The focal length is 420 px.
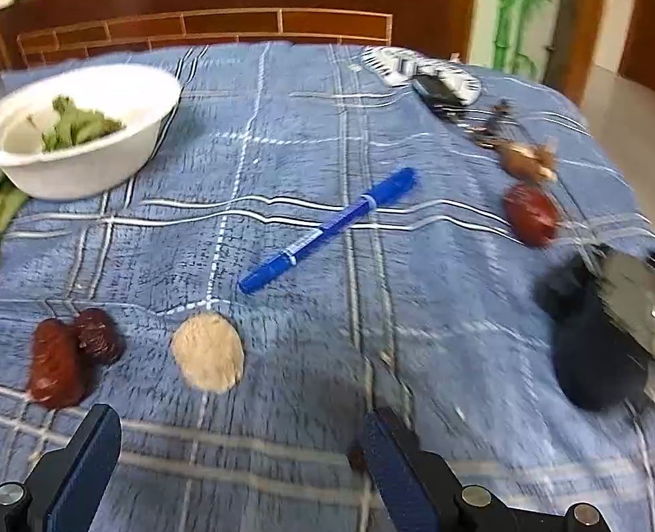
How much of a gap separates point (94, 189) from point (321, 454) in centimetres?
21.0

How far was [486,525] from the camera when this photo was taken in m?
0.064

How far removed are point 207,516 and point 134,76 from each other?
0.300 m

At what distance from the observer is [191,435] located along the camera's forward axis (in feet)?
0.490

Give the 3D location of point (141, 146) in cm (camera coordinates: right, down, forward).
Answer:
(-11.4, -7.8, 23.6)

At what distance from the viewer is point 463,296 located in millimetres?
202

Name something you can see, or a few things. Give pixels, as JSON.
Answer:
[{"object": "white bowl", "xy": [73, 137]}]

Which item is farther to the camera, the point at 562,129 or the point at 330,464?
the point at 562,129

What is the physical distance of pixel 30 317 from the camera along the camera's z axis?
17.6 cm

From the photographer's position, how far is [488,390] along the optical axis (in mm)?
169

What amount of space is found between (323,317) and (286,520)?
9.2cm

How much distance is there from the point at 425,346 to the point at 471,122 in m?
0.224

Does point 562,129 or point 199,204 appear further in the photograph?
point 562,129

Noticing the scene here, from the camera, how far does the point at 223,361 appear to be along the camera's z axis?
155 millimetres

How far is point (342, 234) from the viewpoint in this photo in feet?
0.748

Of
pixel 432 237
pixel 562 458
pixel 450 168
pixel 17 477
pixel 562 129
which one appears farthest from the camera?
pixel 562 129

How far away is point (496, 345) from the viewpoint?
0.185 metres

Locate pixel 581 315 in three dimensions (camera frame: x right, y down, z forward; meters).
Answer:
(0.118, 0.019, 0.164)
